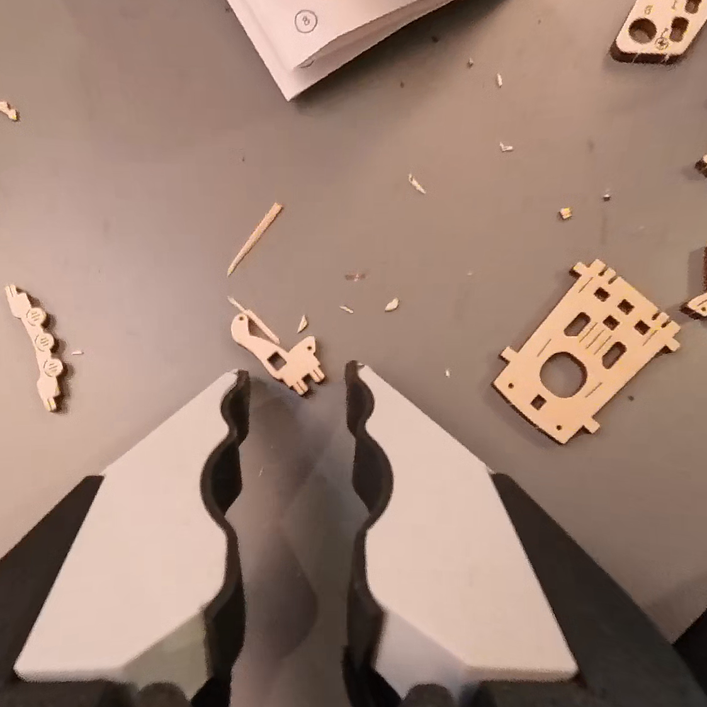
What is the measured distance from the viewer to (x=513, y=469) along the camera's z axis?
0.15 meters

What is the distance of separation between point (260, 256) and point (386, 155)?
50 mm

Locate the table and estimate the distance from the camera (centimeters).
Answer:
(119, 187), 16.4 centimeters

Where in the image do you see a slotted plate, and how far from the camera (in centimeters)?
[584, 350], 15.6 centimeters

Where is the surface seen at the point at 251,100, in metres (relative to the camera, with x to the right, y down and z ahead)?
(-0.034, -0.079, 0.172)

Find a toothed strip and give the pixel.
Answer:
[38,347]

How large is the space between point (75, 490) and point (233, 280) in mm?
91

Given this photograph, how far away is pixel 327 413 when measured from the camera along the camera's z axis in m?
0.15

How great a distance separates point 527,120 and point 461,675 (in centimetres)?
16.3

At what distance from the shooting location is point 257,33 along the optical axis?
0.556 ft

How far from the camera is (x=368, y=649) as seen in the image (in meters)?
0.07

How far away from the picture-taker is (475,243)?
6.53 inches

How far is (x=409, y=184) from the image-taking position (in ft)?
0.55

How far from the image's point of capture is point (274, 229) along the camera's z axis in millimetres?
164

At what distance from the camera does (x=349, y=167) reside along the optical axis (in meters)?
0.17

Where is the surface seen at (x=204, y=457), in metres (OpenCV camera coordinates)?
(-0.029, 0.020, 0.093)
